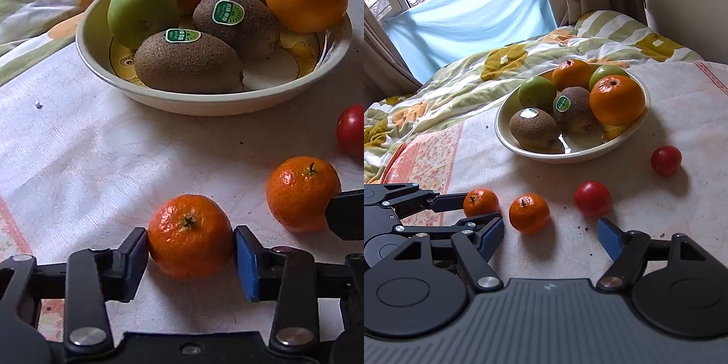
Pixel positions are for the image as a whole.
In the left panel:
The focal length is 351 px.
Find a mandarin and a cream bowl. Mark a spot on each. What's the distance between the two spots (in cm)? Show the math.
Mandarin: pixel (190, 243), depth ≈ 13.5 cm
Cream bowl: pixel (225, 103), depth ≈ 17.9 cm
Offset in the image plane ≈ 6.4 cm
Depth offset = 17.9 - 13.5 = 4.4 cm
Distance = sqrt(offset in the image plane^2 + depth offset^2) = sqrt(6.4^2 + 4.4^2) = 7.8 cm
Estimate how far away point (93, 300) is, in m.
0.076
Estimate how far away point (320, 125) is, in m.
0.210
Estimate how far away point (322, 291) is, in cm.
9.3
